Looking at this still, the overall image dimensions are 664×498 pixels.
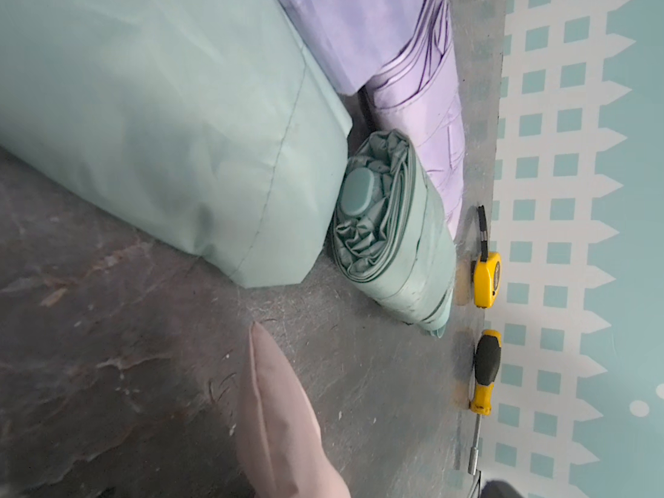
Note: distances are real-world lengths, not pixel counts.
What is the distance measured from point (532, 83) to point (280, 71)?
638mm

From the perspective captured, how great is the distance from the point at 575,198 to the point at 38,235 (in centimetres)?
68.1

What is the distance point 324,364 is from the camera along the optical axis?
0.650 feet

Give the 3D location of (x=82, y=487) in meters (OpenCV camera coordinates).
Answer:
(-0.062, 0.055, 0.092)

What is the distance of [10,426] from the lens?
7.9 centimetres

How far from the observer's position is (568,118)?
25.01 inches

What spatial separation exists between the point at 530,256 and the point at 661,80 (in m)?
0.260

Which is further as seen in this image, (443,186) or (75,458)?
(443,186)

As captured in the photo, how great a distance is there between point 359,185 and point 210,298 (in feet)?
0.295

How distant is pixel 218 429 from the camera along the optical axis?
0.438 feet

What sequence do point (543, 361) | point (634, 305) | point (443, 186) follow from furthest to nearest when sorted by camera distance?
point (543, 361) → point (634, 305) → point (443, 186)

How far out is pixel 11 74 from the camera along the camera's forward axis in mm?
74

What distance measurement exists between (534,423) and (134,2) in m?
0.705

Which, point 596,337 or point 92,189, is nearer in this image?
point 92,189

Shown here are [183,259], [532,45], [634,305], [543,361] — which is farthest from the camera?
[532,45]

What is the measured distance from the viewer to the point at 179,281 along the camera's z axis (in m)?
0.118

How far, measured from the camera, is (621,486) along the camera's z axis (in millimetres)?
568

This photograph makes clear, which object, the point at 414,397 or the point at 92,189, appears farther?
the point at 414,397

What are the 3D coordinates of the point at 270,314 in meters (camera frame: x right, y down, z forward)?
(-0.025, 0.025, 0.159)

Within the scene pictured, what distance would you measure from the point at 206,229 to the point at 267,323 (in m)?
0.054

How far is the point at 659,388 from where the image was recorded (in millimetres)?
559

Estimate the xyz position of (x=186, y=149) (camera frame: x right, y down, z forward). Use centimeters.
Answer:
(-4.0, -2.5, 11.0)

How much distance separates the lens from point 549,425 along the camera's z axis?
0.615 metres
